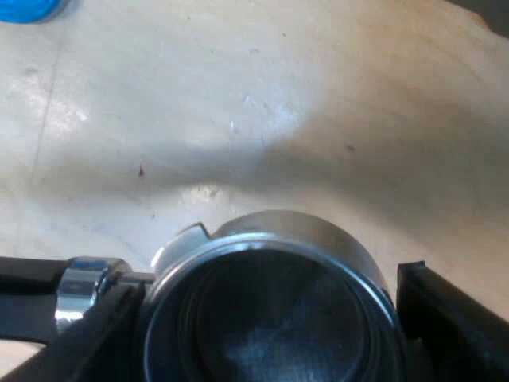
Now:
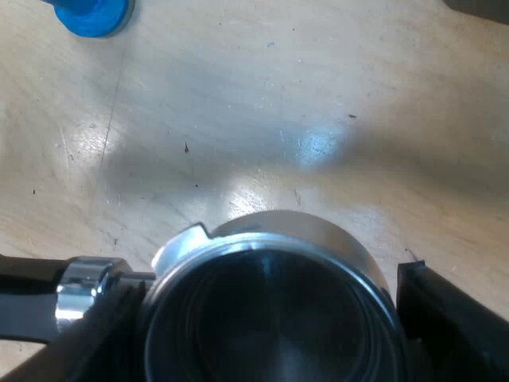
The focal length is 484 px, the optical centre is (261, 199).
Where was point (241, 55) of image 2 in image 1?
[215, 61]
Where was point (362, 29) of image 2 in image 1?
[370, 43]
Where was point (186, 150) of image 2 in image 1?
[141, 173]
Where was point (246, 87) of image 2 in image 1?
[220, 102]
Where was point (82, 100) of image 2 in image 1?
[5, 101]
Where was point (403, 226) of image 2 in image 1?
hidden
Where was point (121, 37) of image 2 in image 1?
[57, 24]
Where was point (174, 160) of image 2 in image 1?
[126, 184]
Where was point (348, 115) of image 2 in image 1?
[346, 148]
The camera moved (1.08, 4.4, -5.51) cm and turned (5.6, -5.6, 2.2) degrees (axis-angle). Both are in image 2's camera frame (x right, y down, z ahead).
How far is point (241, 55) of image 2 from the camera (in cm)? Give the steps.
Same point in image 1: (215, 61)
Lens distortion: small
With the camera's turn undone = (215, 61) rotated by (-5.6, 5.6, -2.2) degrees = (259, 112)
Parallax in y = 112 - 55 = 57 px
Pixels from centre = 112 - 199 = -87 px
Depth = (focal length * move down - pixels from centre * move ahead) / parallax = (484 * 4.4 - (-87) * (-5.51)) / 57 = (2129.6 - 479.37) / 57 = 1650.23 / 57 = 29.0 cm
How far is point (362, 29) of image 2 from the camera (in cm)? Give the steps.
Same point in image 1: (370, 43)
Lens distortion: small
With the camera's turn undone = (370, 43) rotated by (-5.6, 5.6, -2.2) degrees = (412, 86)
Parallax in y = 86 - 29 = 57 px
Pixels from centre = 86 - 199 = -113 px
Depth = (focal length * move down - pixels from centre * move ahead) / parallax = (484 * 4.4 - (-113) * (-5.51)) / 57 = (2129.6 - 622.63) / 57 = 1506.97 / 57 = 26.4 cm
